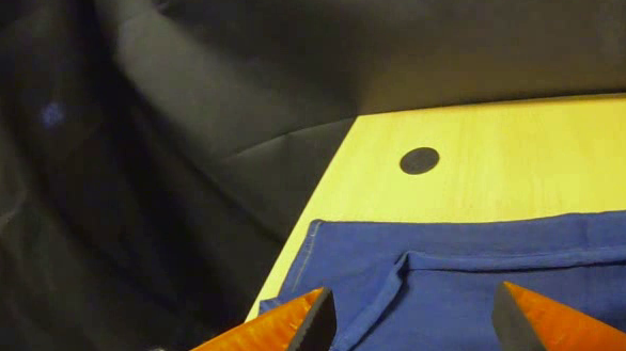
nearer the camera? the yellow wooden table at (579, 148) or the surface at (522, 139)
yellow wooden table at (579, 148)
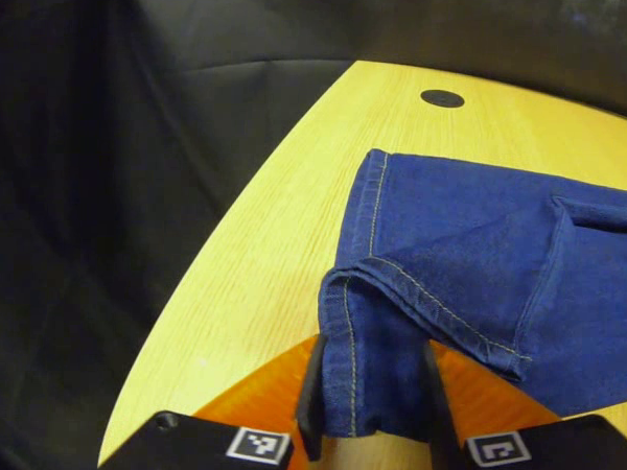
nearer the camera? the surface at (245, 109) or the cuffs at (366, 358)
cuffs at (366, 358)
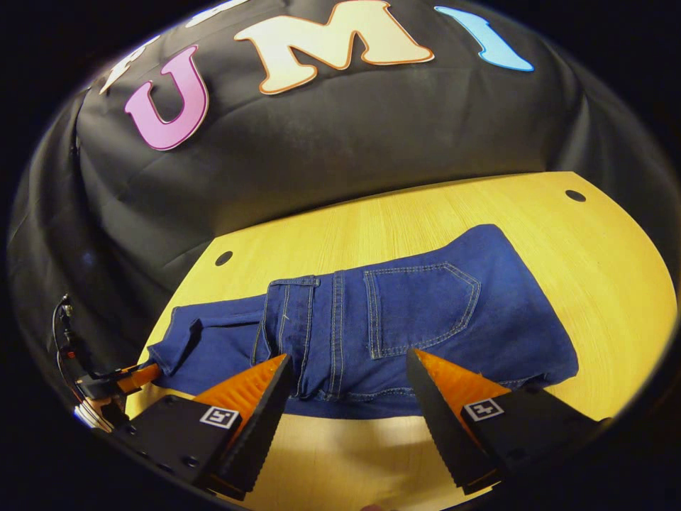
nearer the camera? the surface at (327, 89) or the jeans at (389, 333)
jeans at (389, 333)
